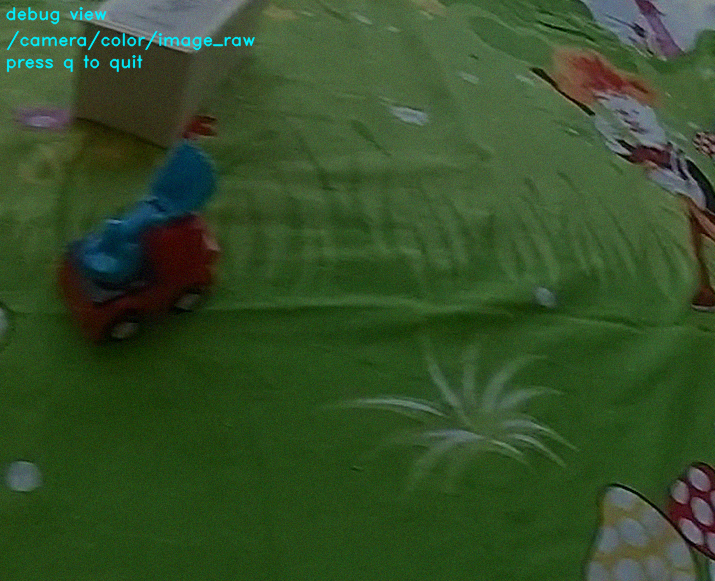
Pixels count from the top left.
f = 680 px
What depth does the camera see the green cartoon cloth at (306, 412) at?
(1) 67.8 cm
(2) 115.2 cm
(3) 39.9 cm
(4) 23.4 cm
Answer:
4
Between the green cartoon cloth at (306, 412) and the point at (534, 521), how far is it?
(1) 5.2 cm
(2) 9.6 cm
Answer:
2
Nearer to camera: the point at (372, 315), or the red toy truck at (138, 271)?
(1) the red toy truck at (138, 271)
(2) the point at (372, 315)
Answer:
1
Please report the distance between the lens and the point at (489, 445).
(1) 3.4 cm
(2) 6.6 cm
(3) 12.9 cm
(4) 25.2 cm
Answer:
4
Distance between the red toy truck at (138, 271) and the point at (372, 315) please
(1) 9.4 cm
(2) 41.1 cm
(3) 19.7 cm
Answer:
1
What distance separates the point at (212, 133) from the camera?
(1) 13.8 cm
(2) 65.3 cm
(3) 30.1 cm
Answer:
3
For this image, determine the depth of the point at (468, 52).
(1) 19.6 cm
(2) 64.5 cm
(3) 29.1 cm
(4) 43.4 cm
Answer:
4
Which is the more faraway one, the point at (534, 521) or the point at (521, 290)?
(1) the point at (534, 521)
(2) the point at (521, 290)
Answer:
2
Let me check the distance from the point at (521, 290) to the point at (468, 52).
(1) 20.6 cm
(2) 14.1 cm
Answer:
1
